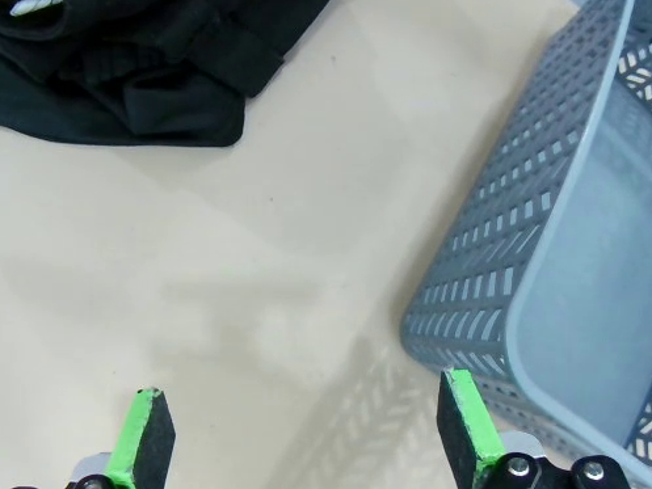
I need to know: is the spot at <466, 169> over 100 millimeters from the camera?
Yes

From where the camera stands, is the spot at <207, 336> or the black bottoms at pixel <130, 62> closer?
The black bottoms at pixel <130, 62>

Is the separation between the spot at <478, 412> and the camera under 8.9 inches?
Yes

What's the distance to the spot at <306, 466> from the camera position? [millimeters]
237 millimeters

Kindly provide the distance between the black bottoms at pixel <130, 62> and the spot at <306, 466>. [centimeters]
22.5 centimeters

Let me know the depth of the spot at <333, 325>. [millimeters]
253 millimeters

